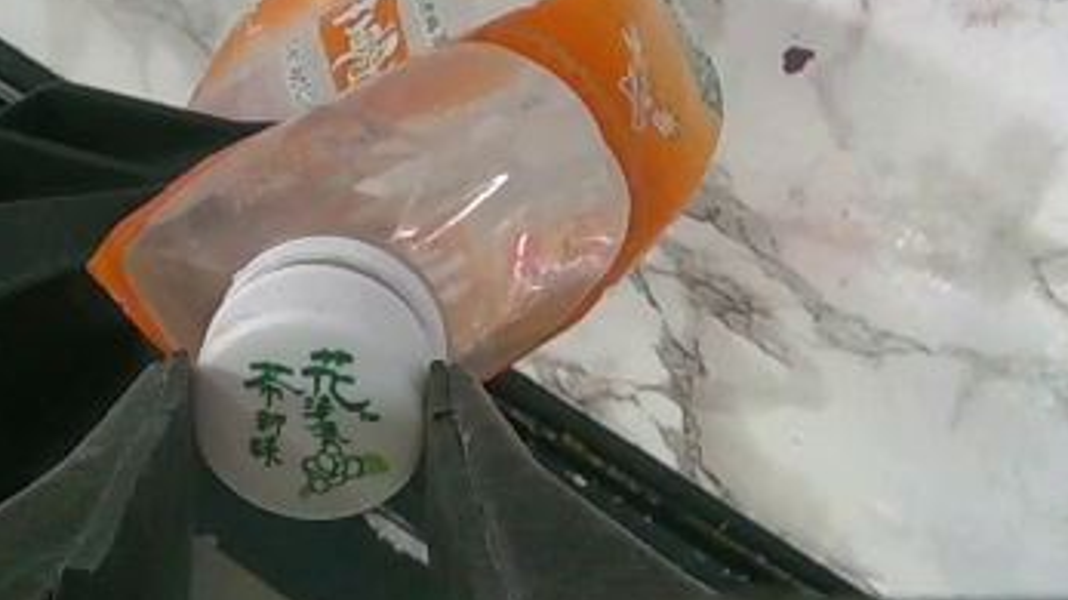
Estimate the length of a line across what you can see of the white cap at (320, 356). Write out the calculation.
Physical size ≈ 3.5 cm
Edges: (284, 511), (347, 241)
Apparent size = √((347 − 284)² + (511 − 241)²) = 277 px
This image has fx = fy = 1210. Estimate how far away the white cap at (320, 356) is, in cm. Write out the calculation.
Depth = focal length × physical size / apparent size = 1210 × 3.5 / 277 = 15.3 cm
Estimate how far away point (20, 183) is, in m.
0.253
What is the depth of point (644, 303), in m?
0.401
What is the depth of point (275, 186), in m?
0.188
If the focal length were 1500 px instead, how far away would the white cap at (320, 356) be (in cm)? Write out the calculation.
Depth = focal length × physical size / apparent size = 1500 × 3.5 / 277 = 19.0 cm
